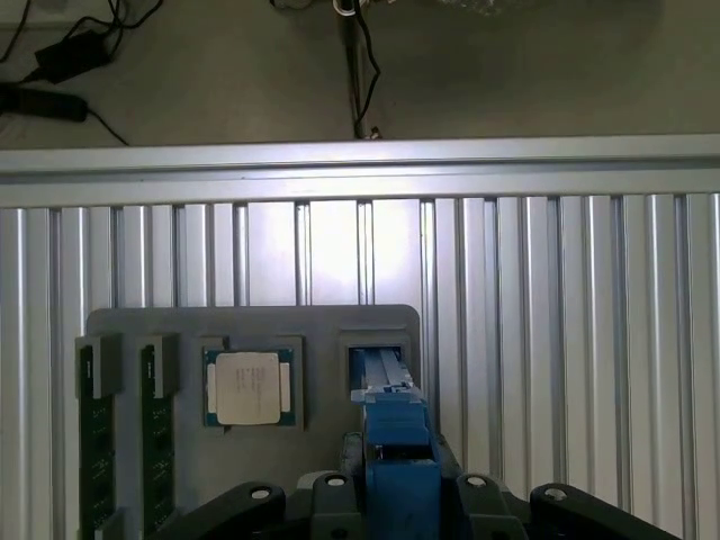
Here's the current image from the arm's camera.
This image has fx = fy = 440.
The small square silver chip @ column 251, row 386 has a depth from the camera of 25.4 centimetres.
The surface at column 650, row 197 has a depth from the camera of 27.7 centimetres.
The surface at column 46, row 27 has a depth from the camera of 112.1 centimetres.
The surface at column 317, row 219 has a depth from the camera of 27.9 centimetres.
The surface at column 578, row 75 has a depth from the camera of 110.0 centimetres.
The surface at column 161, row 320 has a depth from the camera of 27.0 centimetres.
